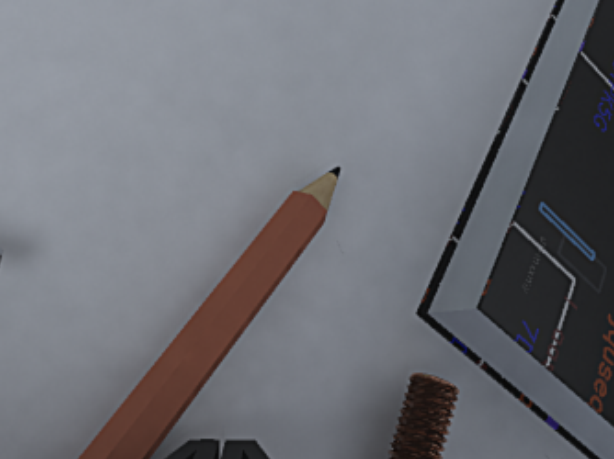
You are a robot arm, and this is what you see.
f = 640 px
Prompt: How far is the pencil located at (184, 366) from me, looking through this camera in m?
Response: 0.103 m

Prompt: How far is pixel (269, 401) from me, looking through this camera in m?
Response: 0.119 m

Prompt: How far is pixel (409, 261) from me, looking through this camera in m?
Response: 0.141 m

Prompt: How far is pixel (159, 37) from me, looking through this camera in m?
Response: 0.120 m

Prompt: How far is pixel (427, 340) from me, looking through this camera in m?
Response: 0.140 m

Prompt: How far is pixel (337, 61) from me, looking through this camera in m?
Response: 0.141 m

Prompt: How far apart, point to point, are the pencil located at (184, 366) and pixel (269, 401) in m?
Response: 0.022 m

